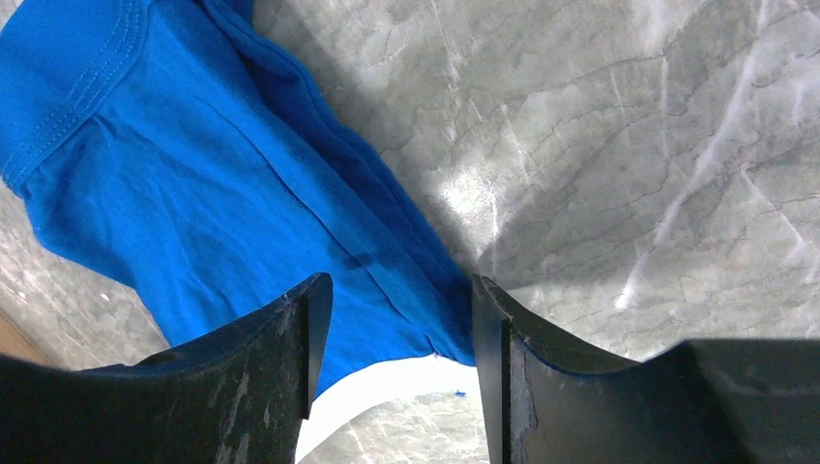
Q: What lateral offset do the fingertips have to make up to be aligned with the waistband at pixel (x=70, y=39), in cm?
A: Left: 9.9 centimeters
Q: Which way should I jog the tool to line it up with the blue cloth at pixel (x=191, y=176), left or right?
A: Left
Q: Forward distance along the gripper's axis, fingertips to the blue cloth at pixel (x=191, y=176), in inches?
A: 1.1 inches
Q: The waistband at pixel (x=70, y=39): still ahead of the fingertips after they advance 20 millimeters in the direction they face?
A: Yes
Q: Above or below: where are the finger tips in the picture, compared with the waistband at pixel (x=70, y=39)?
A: Below
